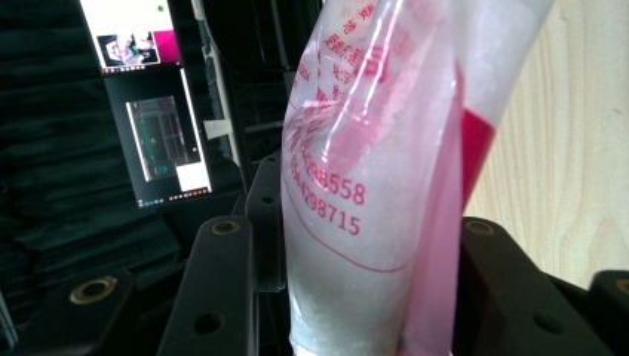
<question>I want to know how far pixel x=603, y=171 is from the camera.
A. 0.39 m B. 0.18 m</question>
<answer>B</answer>
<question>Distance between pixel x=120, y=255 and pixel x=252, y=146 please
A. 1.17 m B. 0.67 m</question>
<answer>A</answer>
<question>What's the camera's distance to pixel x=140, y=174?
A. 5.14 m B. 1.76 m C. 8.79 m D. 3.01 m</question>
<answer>B</answer>
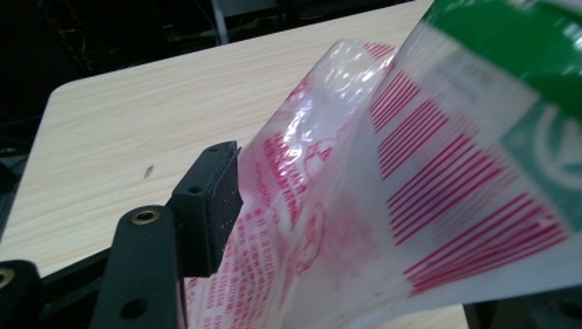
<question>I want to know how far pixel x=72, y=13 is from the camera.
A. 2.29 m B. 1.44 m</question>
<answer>B</answer>
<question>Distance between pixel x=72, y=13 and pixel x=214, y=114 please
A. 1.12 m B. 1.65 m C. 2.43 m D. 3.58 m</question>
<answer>B</answer>
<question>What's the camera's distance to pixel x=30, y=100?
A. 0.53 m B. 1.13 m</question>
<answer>B</answer>
